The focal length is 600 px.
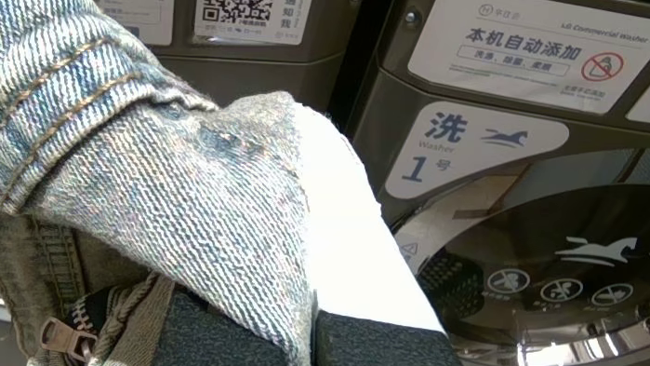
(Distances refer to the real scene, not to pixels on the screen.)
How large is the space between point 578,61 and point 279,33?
26.4 centimetres

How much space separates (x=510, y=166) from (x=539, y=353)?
0.460m

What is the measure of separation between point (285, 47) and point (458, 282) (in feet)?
1.473

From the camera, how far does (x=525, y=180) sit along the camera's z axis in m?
0.698

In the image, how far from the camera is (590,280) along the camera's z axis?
0.887m

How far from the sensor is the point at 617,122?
62.9cm

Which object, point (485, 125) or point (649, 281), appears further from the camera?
point (649, 281)

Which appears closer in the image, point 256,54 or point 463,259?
point 256,54

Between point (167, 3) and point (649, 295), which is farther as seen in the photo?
point (649, 295)

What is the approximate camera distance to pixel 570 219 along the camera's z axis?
77.6cm

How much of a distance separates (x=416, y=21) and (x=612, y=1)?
152mm

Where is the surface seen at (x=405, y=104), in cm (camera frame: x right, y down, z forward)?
(7.7, -7.8, 61.6)

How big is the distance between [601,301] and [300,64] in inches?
23.52

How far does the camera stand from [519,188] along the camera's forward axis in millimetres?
709

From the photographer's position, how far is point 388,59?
59.4cm

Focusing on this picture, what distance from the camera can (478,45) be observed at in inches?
21.86

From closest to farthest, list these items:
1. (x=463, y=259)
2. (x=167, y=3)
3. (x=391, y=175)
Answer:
(x=167, y=3) → (x=391, y=175) → (x=463, y=259)

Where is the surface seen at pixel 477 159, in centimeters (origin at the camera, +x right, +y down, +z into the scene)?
(15.5, -2.5, 66.5)

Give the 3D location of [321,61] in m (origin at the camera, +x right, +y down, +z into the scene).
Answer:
(-0.004, -0.119, 0.597)

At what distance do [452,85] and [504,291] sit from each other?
397mm

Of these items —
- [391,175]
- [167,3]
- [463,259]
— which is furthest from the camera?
[463,259]

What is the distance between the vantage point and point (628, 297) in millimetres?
940

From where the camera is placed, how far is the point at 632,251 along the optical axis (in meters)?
0.849
